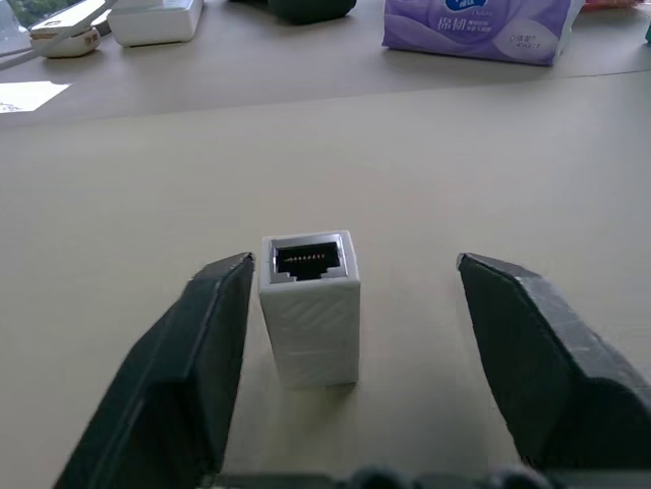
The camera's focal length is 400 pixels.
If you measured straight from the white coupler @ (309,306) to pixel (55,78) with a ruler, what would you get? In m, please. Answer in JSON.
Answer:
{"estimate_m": 0.335}
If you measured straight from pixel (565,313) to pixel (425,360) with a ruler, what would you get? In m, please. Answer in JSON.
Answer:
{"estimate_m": 0.044}
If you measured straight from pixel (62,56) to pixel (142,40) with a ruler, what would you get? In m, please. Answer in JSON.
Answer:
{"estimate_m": 0.077}
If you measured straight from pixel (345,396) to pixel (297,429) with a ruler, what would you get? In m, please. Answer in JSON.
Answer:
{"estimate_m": 0.014}
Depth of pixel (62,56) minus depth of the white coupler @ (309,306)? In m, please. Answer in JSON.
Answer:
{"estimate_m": 0.253}
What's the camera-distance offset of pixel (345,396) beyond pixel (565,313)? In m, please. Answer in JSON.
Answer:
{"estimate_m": 0.035}
